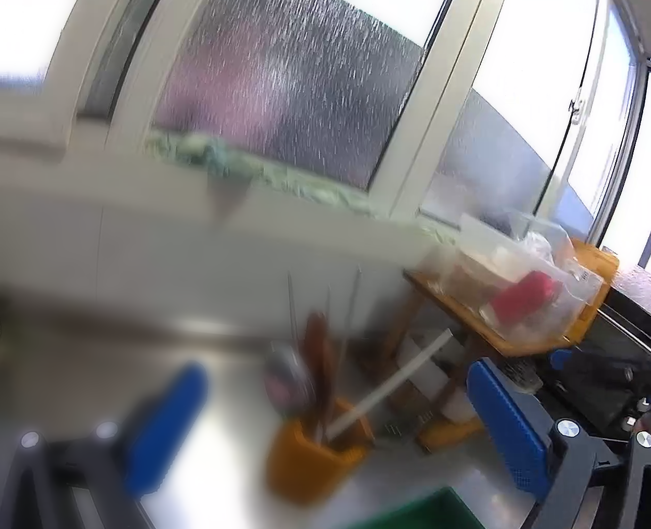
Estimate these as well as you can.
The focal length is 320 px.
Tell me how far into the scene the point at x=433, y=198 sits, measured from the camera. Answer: About 21.6 inches
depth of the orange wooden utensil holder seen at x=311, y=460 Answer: About 9.4 inches
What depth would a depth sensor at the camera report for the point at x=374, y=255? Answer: About 19.5 inches
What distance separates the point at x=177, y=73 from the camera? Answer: About 11.8 inches
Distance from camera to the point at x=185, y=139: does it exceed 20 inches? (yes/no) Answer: No
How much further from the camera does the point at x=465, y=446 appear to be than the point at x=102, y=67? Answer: About 7.6 inches
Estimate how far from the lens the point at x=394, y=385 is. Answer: About 11.3 inches
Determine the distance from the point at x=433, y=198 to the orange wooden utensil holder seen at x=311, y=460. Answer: About 18.6 inches
